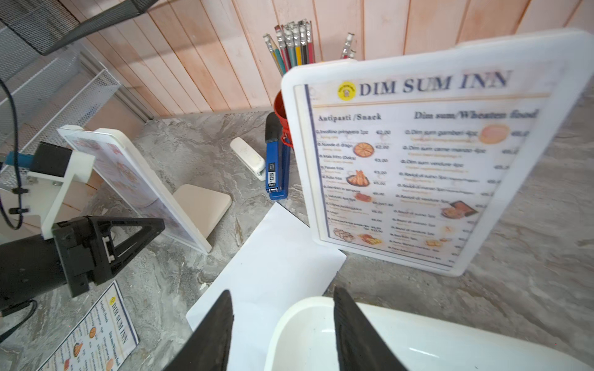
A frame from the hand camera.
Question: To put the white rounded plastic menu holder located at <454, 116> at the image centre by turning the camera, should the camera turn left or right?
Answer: right

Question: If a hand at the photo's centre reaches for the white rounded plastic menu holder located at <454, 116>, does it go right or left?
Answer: right

